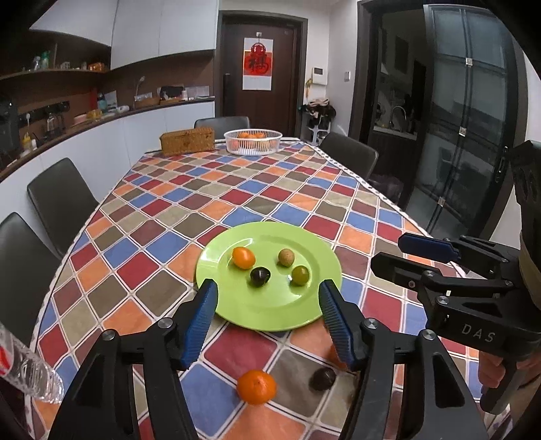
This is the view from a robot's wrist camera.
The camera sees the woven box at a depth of 32.4 inches.
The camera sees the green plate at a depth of 9.9 inches.
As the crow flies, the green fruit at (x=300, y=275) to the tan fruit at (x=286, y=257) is 1.6 inches.
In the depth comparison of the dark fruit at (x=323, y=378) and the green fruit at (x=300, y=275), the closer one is the dark fruit.
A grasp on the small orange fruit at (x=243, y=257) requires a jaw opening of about 1.4 inches.
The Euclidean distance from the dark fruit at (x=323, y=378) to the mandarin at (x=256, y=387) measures 2.8 inches.
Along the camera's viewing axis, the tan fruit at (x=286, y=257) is 12.5 inches out.
